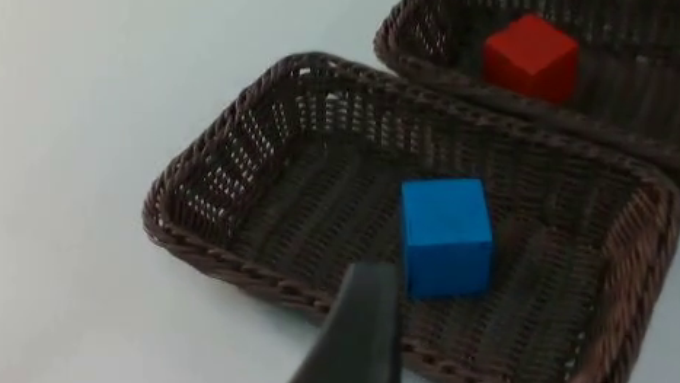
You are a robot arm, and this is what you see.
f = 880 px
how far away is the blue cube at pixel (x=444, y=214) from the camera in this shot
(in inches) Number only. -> 20.5
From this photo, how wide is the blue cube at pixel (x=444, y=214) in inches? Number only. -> 2.0
